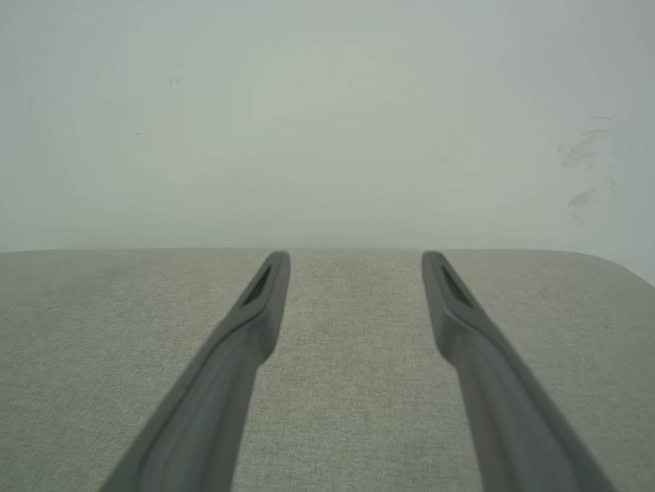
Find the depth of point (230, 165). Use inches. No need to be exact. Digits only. 27
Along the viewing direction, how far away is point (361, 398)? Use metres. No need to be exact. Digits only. 0.25
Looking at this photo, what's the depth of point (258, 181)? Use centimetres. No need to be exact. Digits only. 68
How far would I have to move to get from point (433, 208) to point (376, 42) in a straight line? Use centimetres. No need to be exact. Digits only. 31
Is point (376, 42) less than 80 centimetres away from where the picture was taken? yes
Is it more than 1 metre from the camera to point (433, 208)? no
